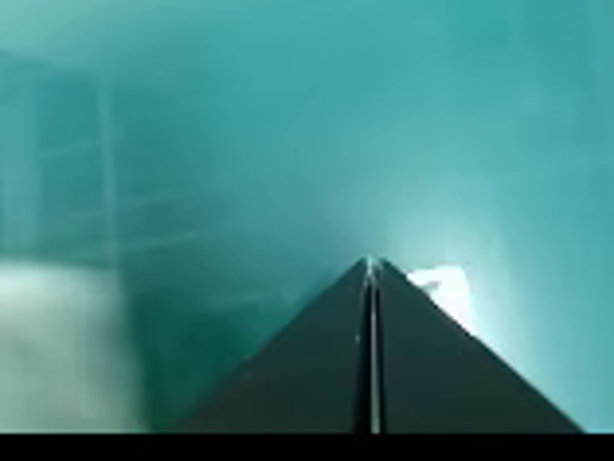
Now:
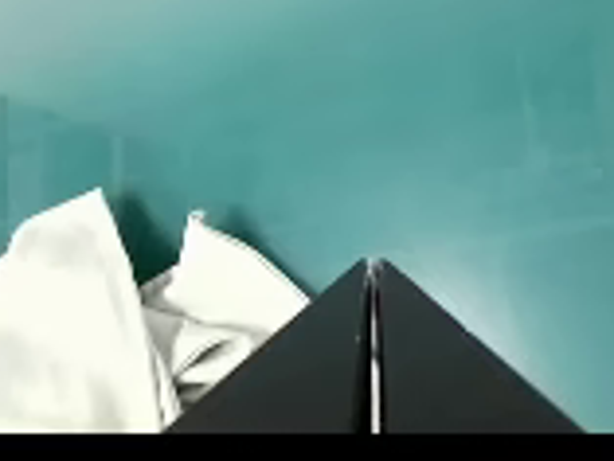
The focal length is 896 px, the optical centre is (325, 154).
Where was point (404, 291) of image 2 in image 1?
on the gripper
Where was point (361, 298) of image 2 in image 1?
on the gripper
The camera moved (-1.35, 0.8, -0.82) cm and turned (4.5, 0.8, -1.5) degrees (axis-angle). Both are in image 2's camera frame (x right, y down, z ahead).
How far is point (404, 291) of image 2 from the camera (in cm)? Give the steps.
Match in image 1: it moves with the camera, so can't triangulate
Depth by eye ≈ 15.2 cm
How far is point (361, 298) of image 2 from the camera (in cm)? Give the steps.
Match in image 1: it moves with the camera, so can't triangulate
Depth by eye ≈ 14.7 cm
